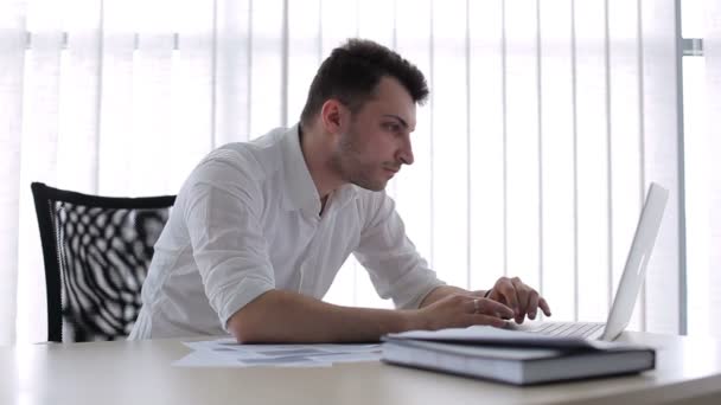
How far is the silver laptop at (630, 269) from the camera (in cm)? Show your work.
Opposite edges: (664, 187), (528, 332)
Actual size ≈ 28.5 cm
Size in the image = √((664 − 528)² + (332 − 187)²) = 199 px
Focal length ≈ 780 px
Distance = focal length × actual size ÷ size in the image = 780 × 28.5 ÷ 199 = 111.7 cm
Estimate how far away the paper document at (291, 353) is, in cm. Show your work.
Opposite edges: (188, 353), (380, 352)
Actual size ≈ 24.3 cm
Size in the image = √((380 − 188)² + (353 − 352)²) = 192 px
Distance = focal length × actual size ÷ size in the image = 780 × 24.3 ÷ 192 = 98.7 cm
